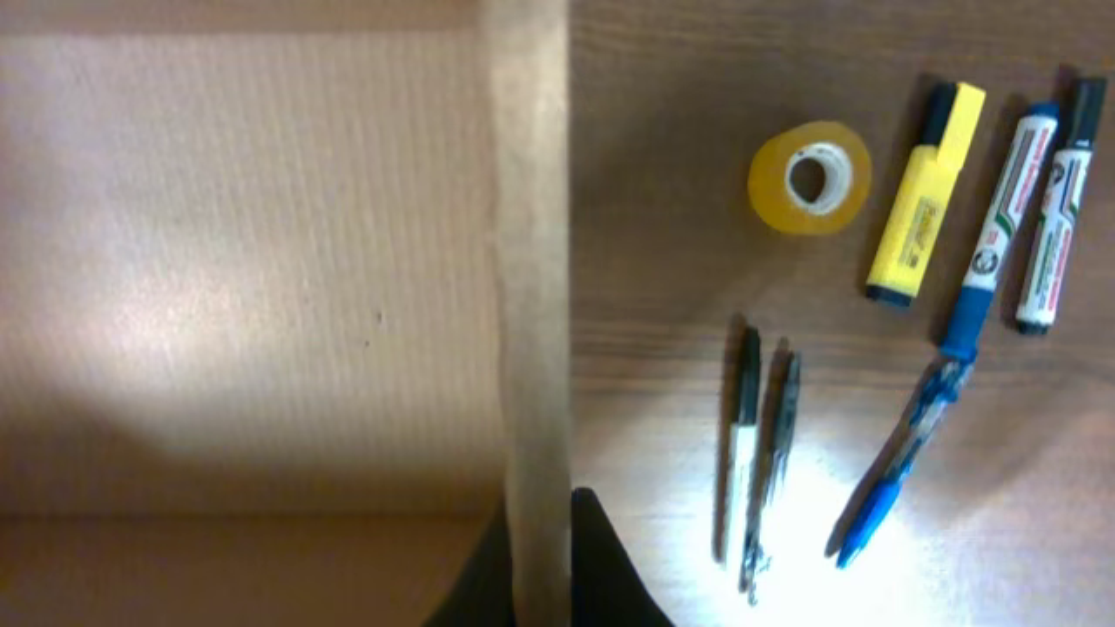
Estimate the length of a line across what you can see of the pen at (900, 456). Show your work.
Real size ≈ 12.9 cm
Edge pixels: (838, 558), (958, 362)
Size in the image = √((958 − 838)² + (558 − 362)²) = 230 px
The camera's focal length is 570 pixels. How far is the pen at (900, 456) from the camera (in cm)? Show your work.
Distance from the camera = focal length × real size / size in the image = 570 × 12.9 / 230 = 32.0 cm
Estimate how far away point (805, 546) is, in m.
0.319
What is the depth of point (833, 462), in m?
0.315
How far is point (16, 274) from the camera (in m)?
0.154
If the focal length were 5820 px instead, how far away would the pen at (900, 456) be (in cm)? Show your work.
Distance from the camera = focal length × real size / size in the image = 5820 × 12.9 / 230 = 326.4 cm
